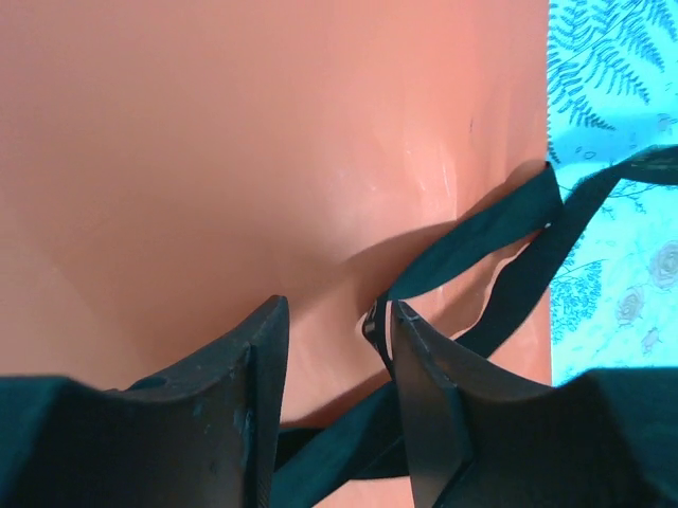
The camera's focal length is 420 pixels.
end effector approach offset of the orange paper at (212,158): 2.0 in
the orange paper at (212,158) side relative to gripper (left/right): Left
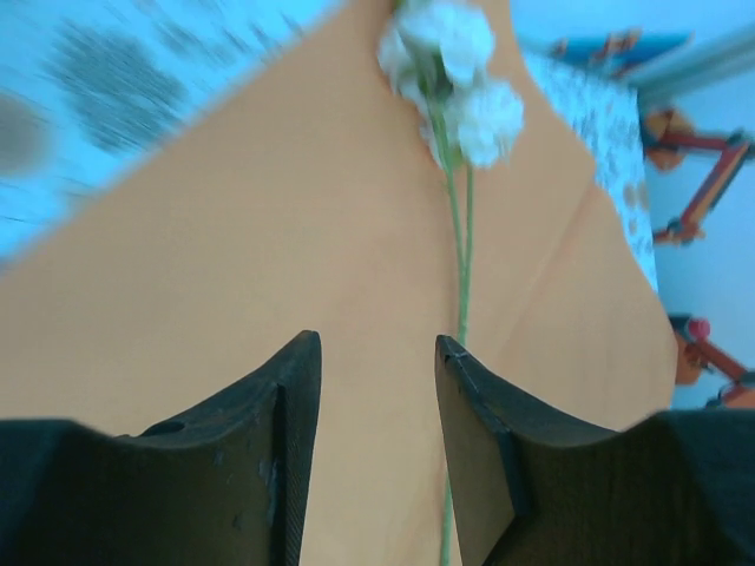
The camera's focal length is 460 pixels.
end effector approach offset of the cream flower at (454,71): 8.7 in
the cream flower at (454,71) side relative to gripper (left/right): Right
